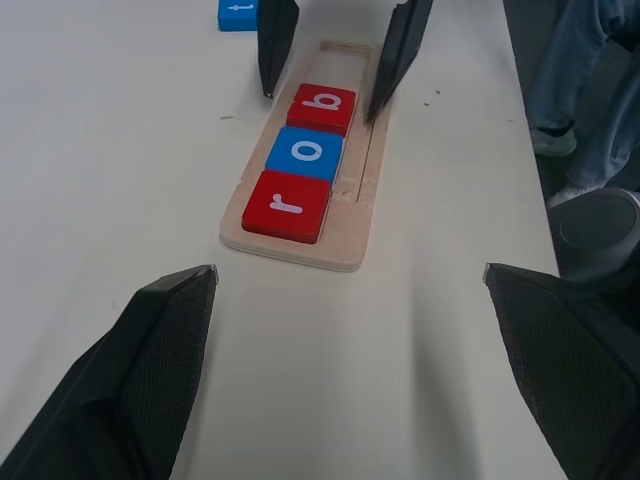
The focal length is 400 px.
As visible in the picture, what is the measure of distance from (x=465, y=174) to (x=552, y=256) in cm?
5.5

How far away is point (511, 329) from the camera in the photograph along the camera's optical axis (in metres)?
0.09

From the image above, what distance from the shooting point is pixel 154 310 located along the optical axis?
7.3 cm

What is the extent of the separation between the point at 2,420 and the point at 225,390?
0.226ft

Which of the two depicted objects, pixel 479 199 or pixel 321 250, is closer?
pixel 321 250

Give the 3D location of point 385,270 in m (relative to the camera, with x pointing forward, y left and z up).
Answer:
(0.158, -0.026, -0.011)

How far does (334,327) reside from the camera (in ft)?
0.47

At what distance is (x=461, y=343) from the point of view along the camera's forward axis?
0.14m

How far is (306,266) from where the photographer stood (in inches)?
6.21

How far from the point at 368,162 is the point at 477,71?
0.12 m

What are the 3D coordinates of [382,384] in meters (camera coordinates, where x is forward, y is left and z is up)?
(0.132, -0.021, -0.048)

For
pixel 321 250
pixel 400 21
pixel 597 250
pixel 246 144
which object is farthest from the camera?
pixel 597 250

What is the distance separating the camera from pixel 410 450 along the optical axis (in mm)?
120

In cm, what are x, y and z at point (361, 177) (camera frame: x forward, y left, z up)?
(18.0, -1.9, 3.0)

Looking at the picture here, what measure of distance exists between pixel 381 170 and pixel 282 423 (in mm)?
122

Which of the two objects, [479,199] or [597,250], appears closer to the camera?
[479,199]

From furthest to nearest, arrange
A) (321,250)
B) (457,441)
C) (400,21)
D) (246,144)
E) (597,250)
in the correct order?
(597,250)
(246,144)
(400,21)
(321,250)
(457,441)

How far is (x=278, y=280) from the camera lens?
15.3 centimetres

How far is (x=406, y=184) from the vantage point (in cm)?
18.7

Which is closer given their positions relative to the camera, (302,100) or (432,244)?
(432,244)

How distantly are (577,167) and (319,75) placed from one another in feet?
3.25

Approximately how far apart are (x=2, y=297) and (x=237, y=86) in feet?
0.51

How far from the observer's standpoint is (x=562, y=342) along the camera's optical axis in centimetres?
7.2
